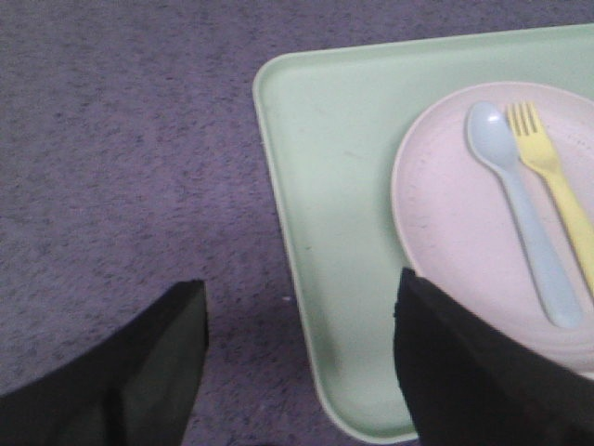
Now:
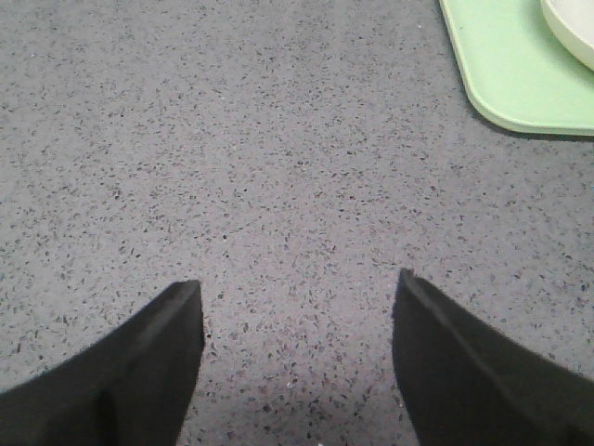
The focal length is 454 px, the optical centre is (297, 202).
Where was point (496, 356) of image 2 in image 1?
on the gripper
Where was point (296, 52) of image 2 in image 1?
hidden
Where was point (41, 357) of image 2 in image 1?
out of view
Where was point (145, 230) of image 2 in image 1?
out of view
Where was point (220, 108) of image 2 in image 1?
out of view
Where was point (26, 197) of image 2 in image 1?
out of view
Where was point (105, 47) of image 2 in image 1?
out of view
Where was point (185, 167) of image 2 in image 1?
out of view
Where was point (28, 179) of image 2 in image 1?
out of view
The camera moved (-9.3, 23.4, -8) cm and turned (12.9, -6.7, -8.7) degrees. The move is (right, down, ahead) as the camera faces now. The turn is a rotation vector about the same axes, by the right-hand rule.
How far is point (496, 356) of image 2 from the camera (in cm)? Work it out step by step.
Same point in image 1: it moves with the camera, so can't triangulate
Depth by eye ≈ 7.9 cm
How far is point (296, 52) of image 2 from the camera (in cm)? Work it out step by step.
Same point in image 1: hidden, so can't triangulate
Depth by eye ≈ 33.4 cm
